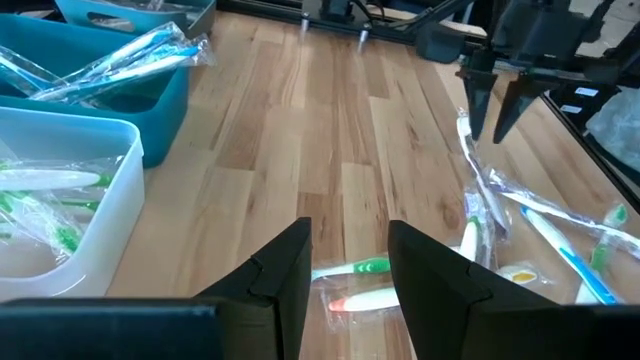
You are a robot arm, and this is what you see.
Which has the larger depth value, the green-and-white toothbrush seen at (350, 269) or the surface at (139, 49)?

The surface at (139, 49) is the farther one.

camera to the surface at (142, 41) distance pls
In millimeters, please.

The surface at (142, 41) sits about 309 millimeters away.

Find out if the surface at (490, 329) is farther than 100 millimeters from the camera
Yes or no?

No

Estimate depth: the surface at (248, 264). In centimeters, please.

The depth is 7.2 centimeters.

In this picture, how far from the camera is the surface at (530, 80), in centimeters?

Estimated at 32.1 centimeters.

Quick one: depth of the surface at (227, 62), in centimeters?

It's about 45.2 centimeters away.

